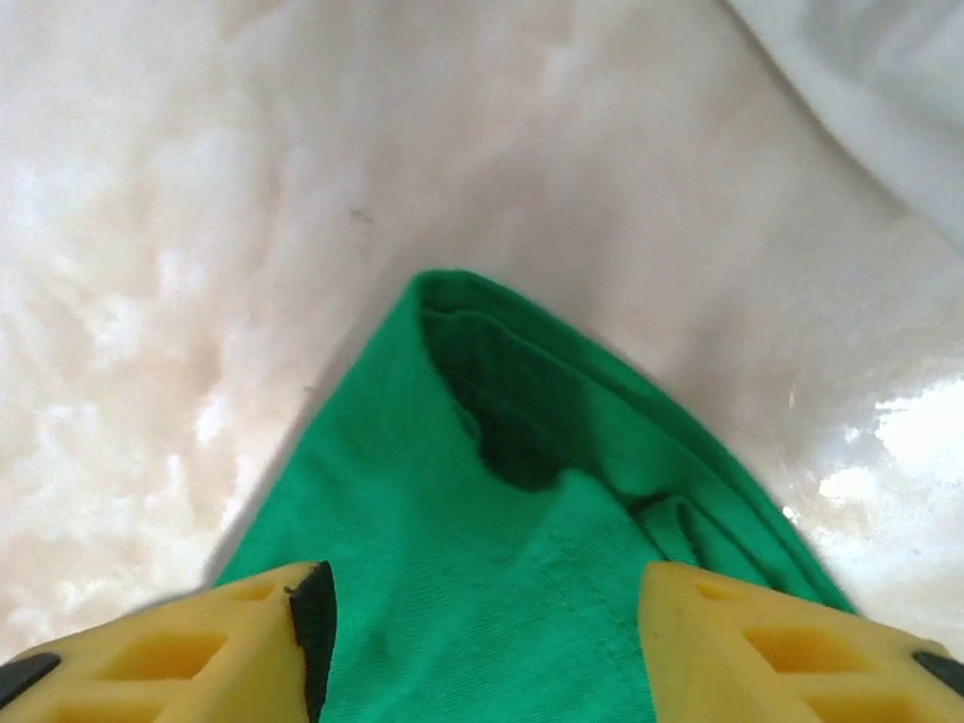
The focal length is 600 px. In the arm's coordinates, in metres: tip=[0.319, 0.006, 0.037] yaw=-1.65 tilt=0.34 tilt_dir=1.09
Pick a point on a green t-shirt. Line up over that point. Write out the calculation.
Green t-shirt: at (490, 481)
Where the gripper would land: (524, 511)
Error right in the picture ≈ -0.007 m
Error up in the picture ≈ 0.005 m
Picture right, in the arm's axes = (cos(yaw), sin(yaw)) = (cos(-1.65), sin(-1.65)) = (-0.079, -0.997)
Picture up, in the arm's axes = (-sin(yaw), cos(yaw)) = (0.997, -0.079)
Move = error right × picture right + error up × picture up = -0.007 × (-0.079, -0.997) + 0.005 × (0.997, -0.079) = (0.006, 0.007) m
Goal = tip + move = (0.319, 0.006) + (0.006, 0.007) = (0.325, 0.013) m
Distance to move = √(0.006² + 0.007²) = 0.009 m
Lined up before the move (within 0.02 m)? 0.009 < 0.02, so yes
